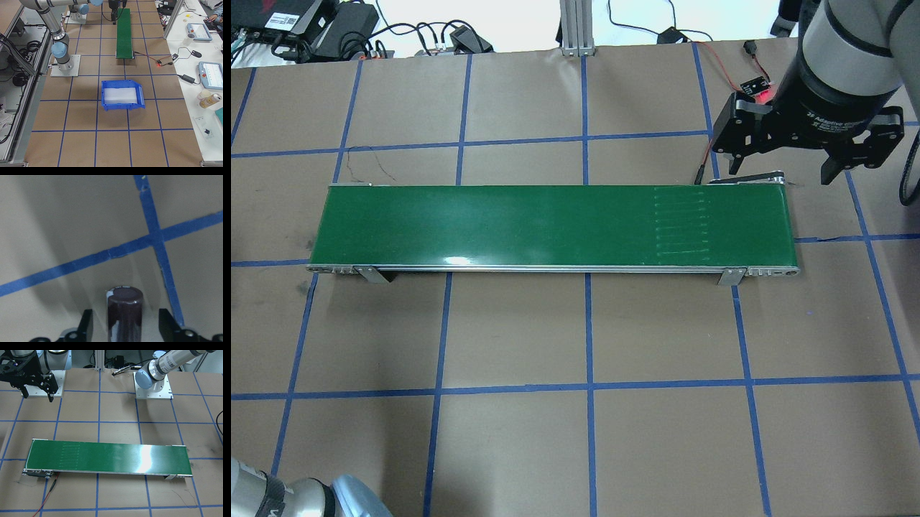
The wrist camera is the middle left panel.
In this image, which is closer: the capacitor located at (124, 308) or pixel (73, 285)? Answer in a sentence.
The nearer one is the capacitor located at (124, 308).
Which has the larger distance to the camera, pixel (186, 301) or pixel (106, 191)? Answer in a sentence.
Pixel (186, 301) is the farther one.
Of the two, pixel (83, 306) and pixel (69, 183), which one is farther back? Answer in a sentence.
I think pixel (83, 306).
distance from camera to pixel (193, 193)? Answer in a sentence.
I'd say 12.9 cm.
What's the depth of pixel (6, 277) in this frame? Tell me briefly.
Roughly 13.9 cm from the viewpoint.
